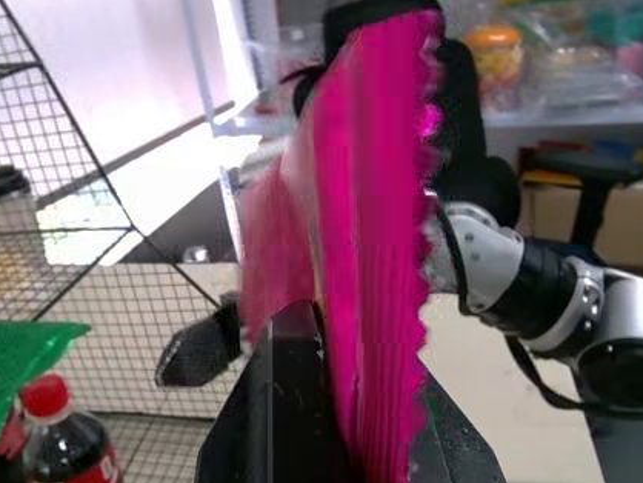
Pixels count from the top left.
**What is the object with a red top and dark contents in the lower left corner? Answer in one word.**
bottle

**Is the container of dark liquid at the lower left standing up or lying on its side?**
standing up

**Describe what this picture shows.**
A gripper holds a bright pink item with a wavy edge in front of a white and black robot arm, with a wire mesh rack and a cola bottle on the left and cluttered shelves behind.

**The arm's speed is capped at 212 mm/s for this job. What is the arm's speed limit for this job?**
212 mm/s

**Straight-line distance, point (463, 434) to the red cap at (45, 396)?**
roughly 36.3 centimetres

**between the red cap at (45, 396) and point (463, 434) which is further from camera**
the red cap at (45, 396)

